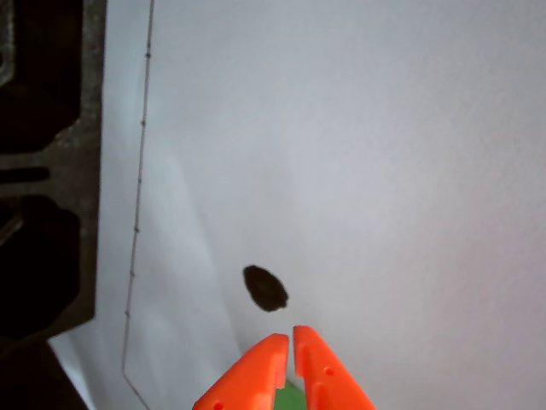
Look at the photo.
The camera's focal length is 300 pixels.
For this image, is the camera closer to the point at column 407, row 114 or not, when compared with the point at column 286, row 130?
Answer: yes
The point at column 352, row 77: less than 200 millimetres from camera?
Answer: yes
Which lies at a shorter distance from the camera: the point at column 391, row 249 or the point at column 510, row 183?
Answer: That's the point at column 510, row 183.
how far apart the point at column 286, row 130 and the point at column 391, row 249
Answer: It comes to 51 millimetres.
